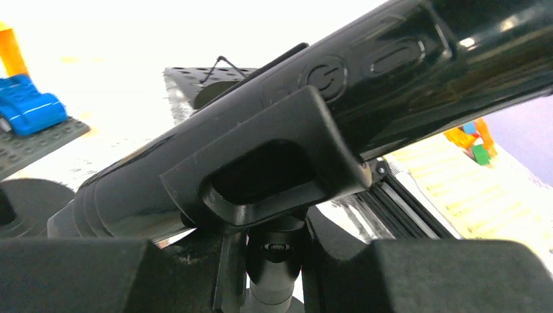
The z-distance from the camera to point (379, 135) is 6.8 cm.
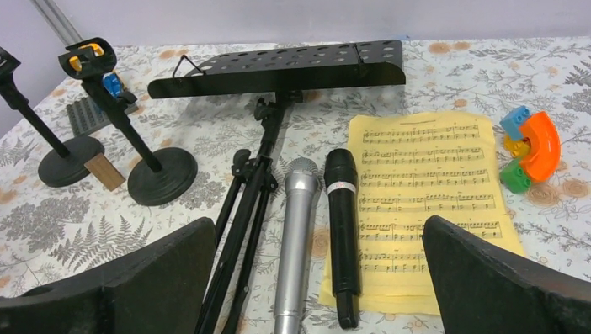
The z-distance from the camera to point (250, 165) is 49.3 cm.
